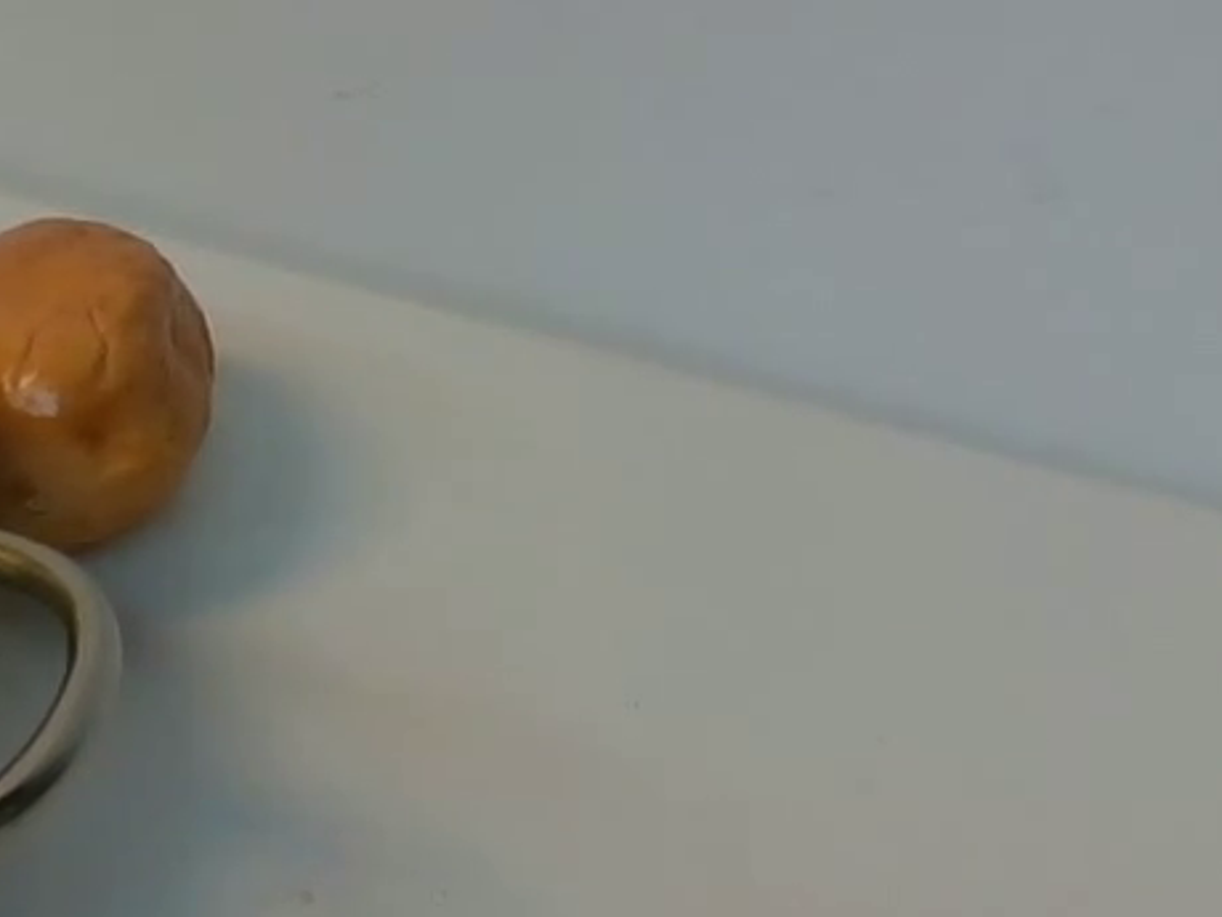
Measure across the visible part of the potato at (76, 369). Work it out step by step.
Physical span: about 7.1 cm
Edge pixels: (38, 223), (121, 536)
Span in the image = sqrt((121 - 38)^2 + (536 - 223)^2) = 324 px
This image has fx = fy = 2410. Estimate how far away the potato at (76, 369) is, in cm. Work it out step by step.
Distance = focal length * physical span / span in the image = 2410 * 7.1 / 324 = 52.8 cm
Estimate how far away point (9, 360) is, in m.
0.497
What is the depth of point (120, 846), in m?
0.475
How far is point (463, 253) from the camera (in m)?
0.622
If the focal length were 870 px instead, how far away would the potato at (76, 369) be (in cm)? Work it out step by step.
Distance = focal length * physical span / span in the image = 870 * 7.1 / 324 = 19.1 cm
